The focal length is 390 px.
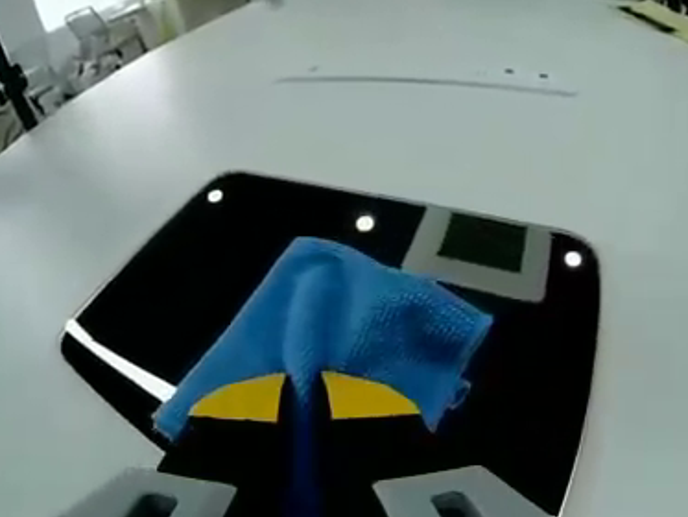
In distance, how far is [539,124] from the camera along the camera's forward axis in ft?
0.807

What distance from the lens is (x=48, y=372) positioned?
0.153m

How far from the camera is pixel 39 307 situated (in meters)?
0.186

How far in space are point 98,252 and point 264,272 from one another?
0.126 m

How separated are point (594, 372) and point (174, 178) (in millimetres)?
285

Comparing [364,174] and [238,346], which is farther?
[364,174]

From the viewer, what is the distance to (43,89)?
9.548ft

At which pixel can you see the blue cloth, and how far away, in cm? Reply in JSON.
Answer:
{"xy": [345, 322], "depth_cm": 12.5}

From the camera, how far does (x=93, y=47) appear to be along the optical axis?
279.8 cm

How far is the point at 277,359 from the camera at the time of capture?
124 millimetres

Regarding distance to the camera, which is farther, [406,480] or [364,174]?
[364,174]

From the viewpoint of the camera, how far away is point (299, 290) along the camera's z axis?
0.456ft

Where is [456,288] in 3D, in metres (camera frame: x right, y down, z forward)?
(0.047, 0.014, 0.159)

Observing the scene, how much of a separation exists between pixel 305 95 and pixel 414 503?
33.8cm

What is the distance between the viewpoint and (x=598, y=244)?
166 mm

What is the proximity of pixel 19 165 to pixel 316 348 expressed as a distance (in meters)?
0.495

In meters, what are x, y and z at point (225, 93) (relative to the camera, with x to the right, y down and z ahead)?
(-0.124, -0.177, 0.376)

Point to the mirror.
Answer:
(205, 266)

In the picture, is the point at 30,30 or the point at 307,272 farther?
the point at 30,30
